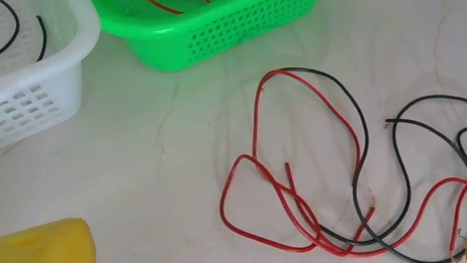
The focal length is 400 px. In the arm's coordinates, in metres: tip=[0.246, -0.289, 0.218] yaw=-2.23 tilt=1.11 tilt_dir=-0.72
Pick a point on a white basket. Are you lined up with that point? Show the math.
White basket: pixel (38, 101)
Going straight down, the gripper lands: below the image
Error right in the image ≈ -0.148 m
Error up in the image ≈ 0.127 m
Image right, in the arm's axes = (cos(yaw), sin(yaw)) = (cos(-2.23), sin(-2.23)) = (-0.612, -0.790)
Image up, in the arm's axes = (-sin(yaw), cos(yaw)) = (0.790, -0.612)
Move = error right × image right + error up × image up = -0.148 × (-0.612, -0.790) + 0.127 × (0.790, -0.612) = (0.191, 0.039) m
Goal = tip + move = (0.246, -0.289) + (0.191, 0.039) = (0.437, -0.250) m
Length of the move = √(0.191² + 0.039²) = 0.195 m
Lined up (within 0.02 m)? 0.195 ≥ 0.02, so no
